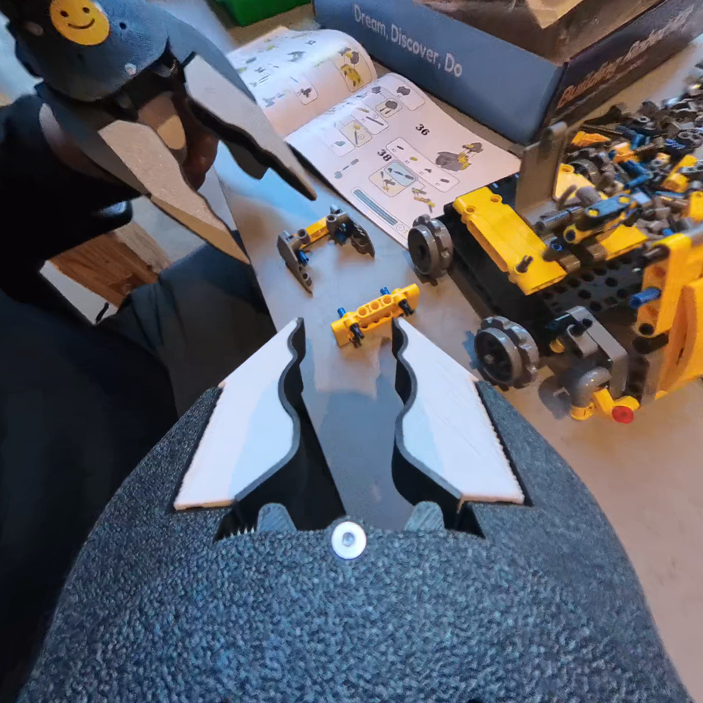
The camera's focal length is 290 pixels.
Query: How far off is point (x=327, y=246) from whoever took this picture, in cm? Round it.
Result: The depth is 22 cm.
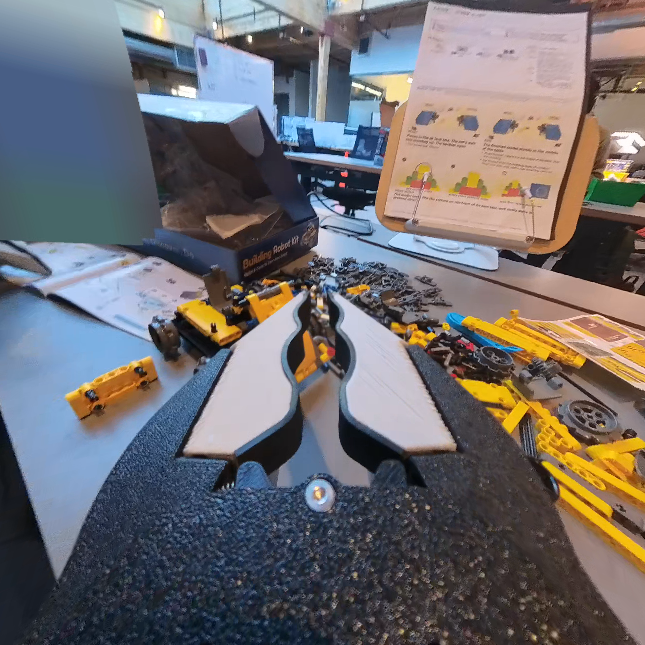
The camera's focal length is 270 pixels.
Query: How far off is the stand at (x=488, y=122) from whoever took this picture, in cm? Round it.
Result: The depth is 47 cm.
